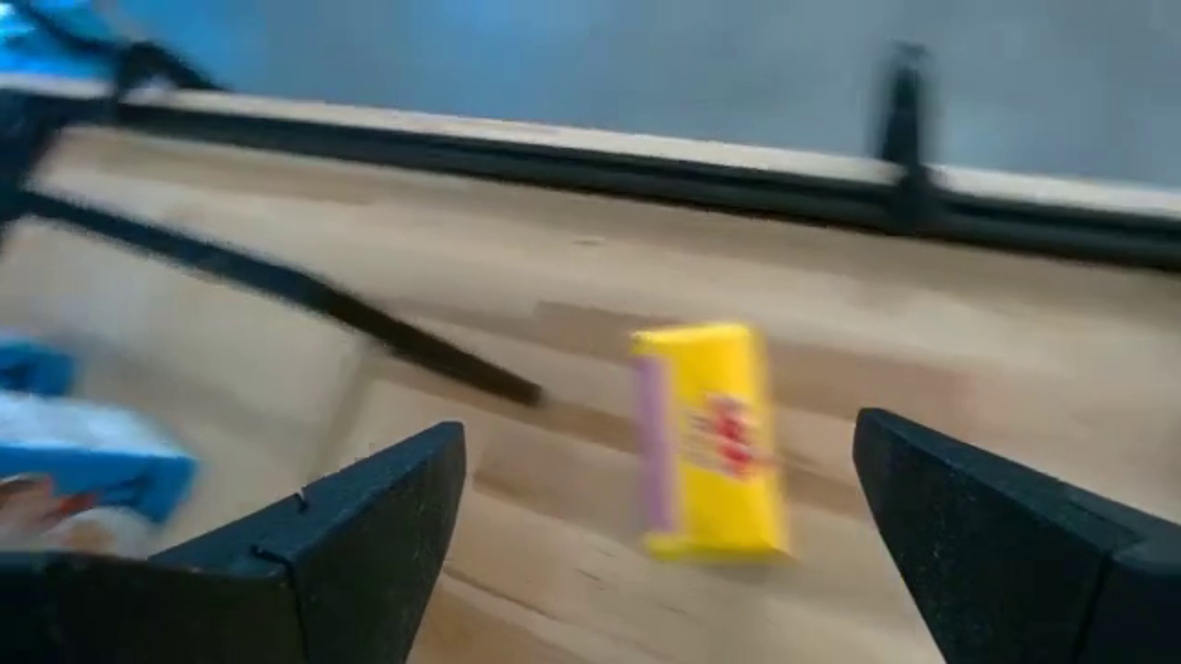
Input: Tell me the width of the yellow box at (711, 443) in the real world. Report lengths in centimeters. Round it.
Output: 4 cm wide.
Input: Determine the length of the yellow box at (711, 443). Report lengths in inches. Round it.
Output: 3 in.
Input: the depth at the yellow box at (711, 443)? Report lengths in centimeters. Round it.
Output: 18 cm, roughly.
